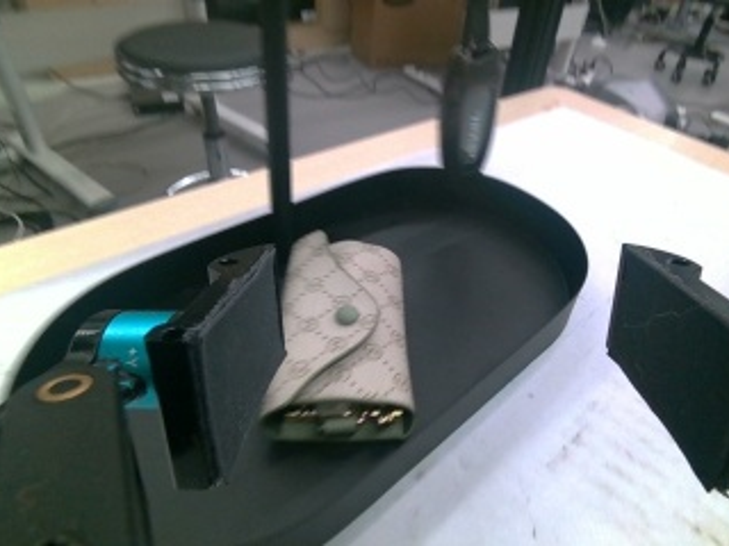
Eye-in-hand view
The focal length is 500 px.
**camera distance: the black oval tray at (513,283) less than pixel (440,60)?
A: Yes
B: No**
A: Yes

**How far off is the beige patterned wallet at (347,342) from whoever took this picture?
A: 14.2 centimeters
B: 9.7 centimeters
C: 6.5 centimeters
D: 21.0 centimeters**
D: 21.0 centimeters

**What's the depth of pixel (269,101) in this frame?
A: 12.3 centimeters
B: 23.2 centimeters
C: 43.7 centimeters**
B: 23.2 centimeters

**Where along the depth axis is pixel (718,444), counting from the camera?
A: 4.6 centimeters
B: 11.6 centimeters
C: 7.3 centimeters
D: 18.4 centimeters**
C: 7.3 centimeters

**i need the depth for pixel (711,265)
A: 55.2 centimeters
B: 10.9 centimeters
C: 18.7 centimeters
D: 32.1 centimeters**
D: 32.1 centimeters

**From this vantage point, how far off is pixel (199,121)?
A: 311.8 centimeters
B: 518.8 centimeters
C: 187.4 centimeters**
C: 187.4 centimeters

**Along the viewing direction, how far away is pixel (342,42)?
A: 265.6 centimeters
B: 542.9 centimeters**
A: 265.6 centimeters

